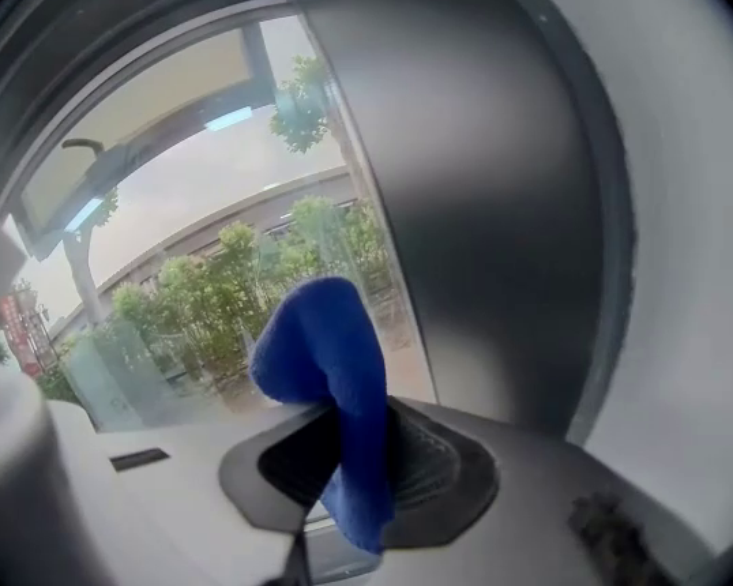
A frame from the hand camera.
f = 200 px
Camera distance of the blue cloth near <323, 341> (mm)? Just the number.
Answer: 95
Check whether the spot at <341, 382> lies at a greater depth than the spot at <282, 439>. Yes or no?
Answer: yes
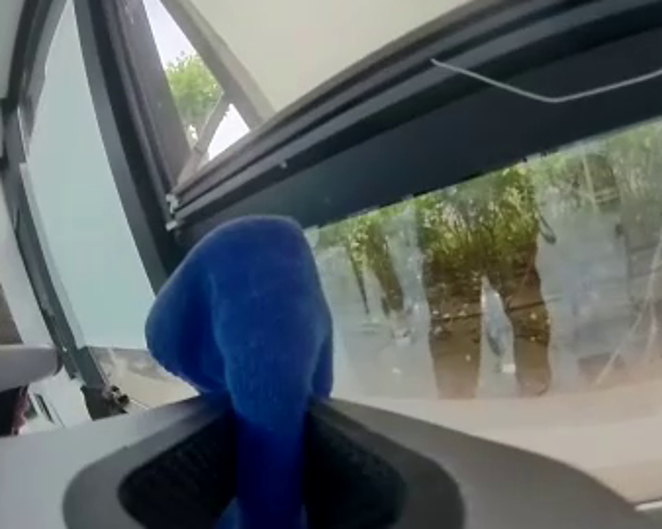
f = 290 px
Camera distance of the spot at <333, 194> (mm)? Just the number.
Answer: 309
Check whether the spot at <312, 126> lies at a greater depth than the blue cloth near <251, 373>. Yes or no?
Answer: yes
